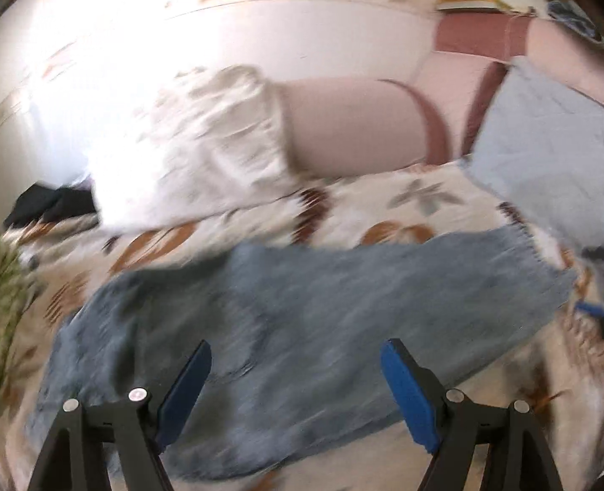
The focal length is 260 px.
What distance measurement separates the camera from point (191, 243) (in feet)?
1.18

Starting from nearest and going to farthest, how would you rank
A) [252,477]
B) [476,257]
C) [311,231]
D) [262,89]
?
[252,477], [476,257], [311,231], [262,89]

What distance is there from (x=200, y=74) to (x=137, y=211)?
29.7 cm

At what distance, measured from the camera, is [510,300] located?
22.2 centimetres

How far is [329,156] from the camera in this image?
20.15 inches

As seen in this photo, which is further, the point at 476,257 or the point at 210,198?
the point at 210,198

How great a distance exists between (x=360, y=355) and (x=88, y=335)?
0.25 meters

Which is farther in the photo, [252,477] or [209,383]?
[209,383]

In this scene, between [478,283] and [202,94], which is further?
[202,94]

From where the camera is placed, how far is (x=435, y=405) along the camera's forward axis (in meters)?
0.06

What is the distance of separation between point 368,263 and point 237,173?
25.2 cm

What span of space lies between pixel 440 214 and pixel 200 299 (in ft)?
1.23

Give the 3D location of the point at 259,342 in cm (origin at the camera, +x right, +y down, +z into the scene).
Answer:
(-3.6, 8.2, 20.8)

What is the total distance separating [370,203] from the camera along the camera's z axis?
0.42m

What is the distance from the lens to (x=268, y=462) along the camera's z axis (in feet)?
0.41

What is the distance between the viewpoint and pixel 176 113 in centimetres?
39.6

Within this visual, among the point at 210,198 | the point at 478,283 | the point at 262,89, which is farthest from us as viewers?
the point at 262,89

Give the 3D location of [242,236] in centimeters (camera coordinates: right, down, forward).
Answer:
(-8.4, -1.3, 35.9)

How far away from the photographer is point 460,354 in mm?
180

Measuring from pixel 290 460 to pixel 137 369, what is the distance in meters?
0.14

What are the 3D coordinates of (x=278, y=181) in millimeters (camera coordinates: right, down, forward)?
(-37, -104, 410)

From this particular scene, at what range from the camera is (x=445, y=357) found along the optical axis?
181mm

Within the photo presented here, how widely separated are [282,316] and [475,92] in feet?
2.38
